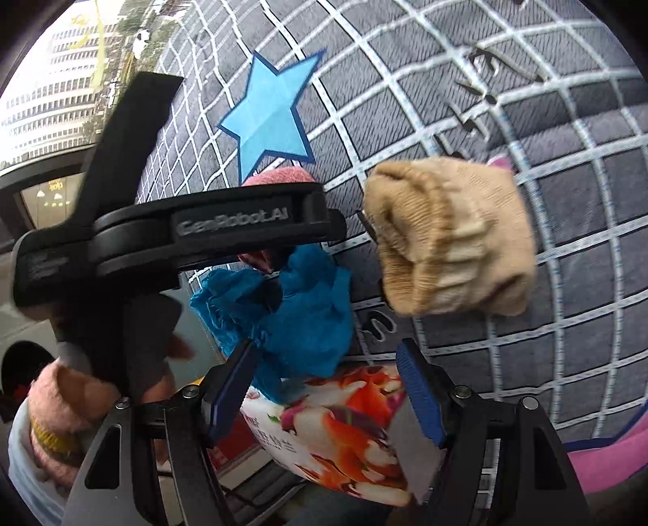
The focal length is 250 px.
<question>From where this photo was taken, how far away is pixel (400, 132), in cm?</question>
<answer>The camera is 11.1 cm from pixel (400, 132).</answer>
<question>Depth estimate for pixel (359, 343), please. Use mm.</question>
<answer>I'd say 168 mm.</answer>
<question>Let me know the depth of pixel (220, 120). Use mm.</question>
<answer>196 mm.</answer>
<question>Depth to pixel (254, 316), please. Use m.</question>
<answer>I'd estimate 0.182 m.</answer>
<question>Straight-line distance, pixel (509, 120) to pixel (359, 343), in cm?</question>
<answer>Estimated: 16.3 cm.</answer>
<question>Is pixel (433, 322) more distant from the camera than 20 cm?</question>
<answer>no</answer>
